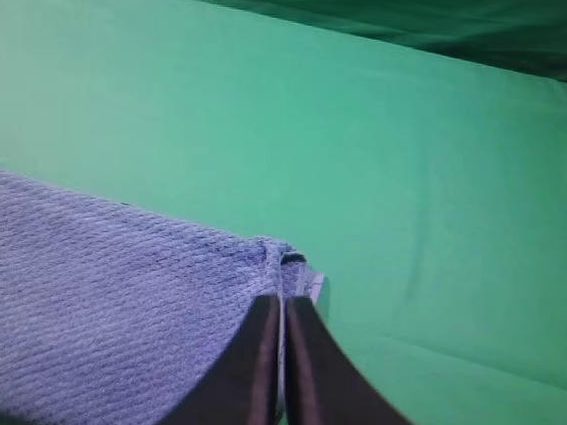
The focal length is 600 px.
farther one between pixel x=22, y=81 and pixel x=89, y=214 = Pixel x=22, y=81.
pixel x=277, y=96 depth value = 69.7 centimetres.
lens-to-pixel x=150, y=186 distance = 62.0 centimetres.
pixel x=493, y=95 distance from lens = 71.4 centimetres.
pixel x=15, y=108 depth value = 65.9 centimetres.
